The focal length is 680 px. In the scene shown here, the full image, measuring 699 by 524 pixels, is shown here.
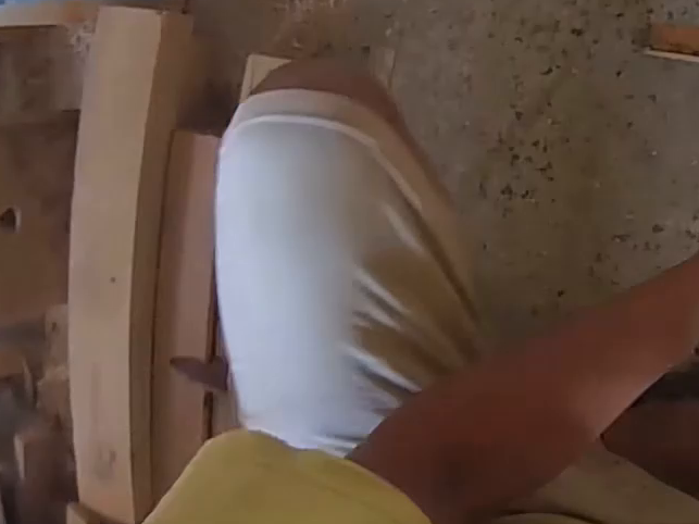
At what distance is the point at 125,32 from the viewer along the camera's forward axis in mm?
625

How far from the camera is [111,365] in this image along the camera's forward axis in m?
0.713

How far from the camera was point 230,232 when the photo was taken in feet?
1.326

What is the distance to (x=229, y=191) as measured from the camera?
40.1 cm

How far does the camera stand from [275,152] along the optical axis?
37.3 centimetres

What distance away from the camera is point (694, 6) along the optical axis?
0.612 m

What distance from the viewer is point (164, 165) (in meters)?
0.692

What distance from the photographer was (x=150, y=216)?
693mm

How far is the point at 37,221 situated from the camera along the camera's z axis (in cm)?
74.0

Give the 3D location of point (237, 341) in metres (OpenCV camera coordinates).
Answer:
(-0.069, 0.048, 0.411)
